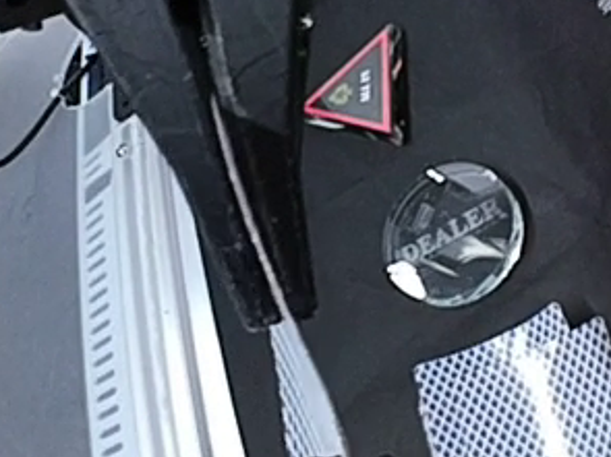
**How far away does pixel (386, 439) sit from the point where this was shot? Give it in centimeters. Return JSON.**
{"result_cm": 27.3}

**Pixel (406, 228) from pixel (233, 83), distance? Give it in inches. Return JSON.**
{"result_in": 7.5}

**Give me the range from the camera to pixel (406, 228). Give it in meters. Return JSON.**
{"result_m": 0.296}

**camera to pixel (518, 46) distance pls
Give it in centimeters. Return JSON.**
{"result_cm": 30.0}

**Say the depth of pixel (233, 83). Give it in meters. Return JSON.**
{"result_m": 0.116}

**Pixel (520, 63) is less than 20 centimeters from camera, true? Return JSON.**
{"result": false}

